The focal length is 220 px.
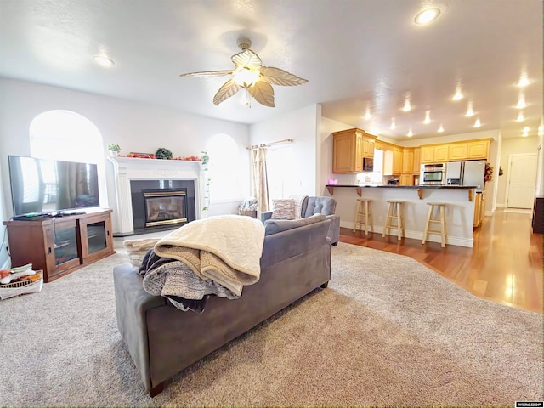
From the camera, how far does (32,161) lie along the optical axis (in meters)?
2.76

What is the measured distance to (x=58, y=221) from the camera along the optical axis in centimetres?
277

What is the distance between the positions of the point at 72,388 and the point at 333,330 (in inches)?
66.7

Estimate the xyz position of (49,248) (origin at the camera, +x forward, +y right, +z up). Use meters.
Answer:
(2.68, -2.69, -0.54)

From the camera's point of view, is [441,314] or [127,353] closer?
[127,353]

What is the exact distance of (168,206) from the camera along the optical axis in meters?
4.99

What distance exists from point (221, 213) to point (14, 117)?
383 centimetres

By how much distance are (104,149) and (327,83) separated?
4.10m

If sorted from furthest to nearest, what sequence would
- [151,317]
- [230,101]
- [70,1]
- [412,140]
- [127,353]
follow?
1. [412,140]
2. [230,101]
3. [70,1]
4. [127,353]
5. [151,317]

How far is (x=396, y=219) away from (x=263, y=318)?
3.95 m

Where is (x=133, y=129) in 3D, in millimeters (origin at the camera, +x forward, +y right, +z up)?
(4336, -2722, 1457)

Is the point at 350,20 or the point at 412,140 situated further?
the point at 412,140

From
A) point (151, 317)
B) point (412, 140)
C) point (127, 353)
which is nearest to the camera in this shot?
point (151, 317)

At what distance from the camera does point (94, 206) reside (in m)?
3.50

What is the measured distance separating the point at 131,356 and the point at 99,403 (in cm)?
28

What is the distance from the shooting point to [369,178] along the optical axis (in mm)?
7031

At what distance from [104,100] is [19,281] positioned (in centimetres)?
319

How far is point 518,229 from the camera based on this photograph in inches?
198

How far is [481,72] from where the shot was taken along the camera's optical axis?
313cm

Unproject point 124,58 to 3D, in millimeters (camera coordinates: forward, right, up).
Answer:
(2736, -1823, 1802)

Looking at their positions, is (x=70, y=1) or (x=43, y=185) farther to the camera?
(x=43, y=185)

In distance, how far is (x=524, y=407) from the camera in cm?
115

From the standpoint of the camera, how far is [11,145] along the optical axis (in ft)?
10.8
